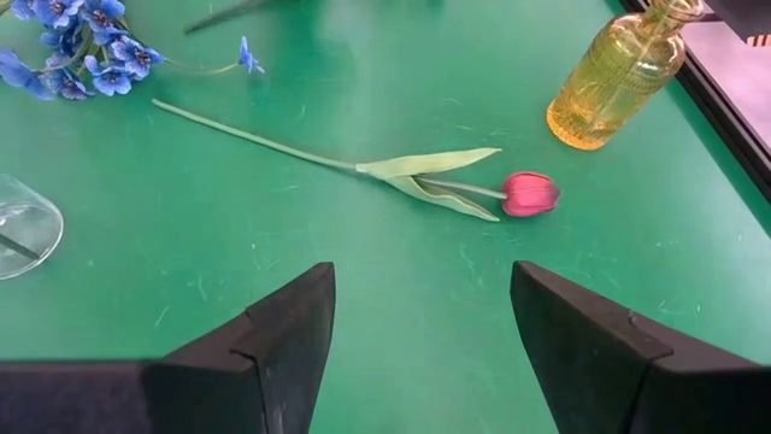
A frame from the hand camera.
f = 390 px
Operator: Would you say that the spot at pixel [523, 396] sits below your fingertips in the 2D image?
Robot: yes
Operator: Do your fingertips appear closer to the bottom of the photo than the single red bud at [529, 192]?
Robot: yes
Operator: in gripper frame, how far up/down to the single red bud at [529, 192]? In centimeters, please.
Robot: 3.0 centimeters down
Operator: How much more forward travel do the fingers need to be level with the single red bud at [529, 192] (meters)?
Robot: 0.187 meters
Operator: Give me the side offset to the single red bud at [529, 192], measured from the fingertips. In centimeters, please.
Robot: 10.1 centimeters right
